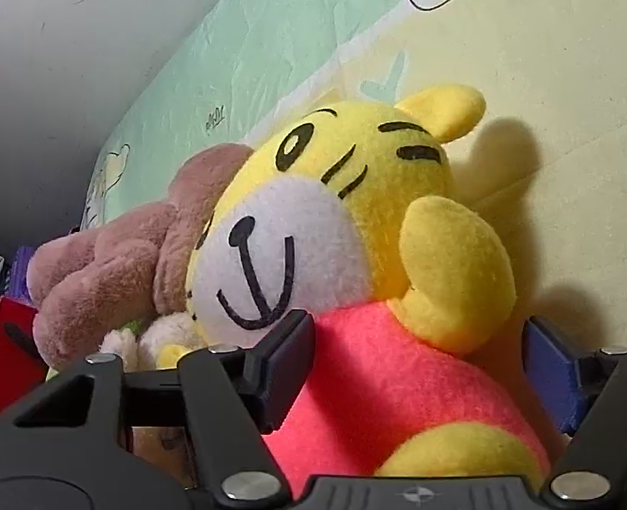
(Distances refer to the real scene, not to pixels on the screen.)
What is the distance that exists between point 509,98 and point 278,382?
0.158 meters

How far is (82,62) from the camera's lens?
64.6 centimetres

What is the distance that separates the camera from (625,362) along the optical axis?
3.40 inches

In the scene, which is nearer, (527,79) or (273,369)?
(273,369)

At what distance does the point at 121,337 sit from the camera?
24.4 centimetres

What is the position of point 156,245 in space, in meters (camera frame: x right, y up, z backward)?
(-0.078, 0.003, -0.270)

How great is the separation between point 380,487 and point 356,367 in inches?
2.98

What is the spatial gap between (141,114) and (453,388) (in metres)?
0.613

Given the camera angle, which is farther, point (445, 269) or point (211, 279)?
point (211, 279)

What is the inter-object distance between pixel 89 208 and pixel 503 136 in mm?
614

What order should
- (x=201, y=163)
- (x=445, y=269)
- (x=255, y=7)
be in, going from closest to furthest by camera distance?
1. (x=445, y=269)
2. (x=201, y=163)
3. (x=255, y=7)

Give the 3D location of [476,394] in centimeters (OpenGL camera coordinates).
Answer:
(3.7, -3.4, -12.6)

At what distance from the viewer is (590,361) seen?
91mm

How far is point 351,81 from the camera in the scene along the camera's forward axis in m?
0.305

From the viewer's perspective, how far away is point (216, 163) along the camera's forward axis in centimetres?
29.1

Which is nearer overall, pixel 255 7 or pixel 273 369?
pixel 273 369

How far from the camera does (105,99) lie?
0.704m

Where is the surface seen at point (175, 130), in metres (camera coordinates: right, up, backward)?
(-0.137, 0.116, -0.525)

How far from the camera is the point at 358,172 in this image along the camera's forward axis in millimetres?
168

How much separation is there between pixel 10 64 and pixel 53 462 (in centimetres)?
74.0

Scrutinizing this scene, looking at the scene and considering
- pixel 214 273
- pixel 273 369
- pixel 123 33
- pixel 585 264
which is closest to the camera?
pixel 273 369

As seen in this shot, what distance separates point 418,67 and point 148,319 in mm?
179

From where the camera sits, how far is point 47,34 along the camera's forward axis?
60.1cm
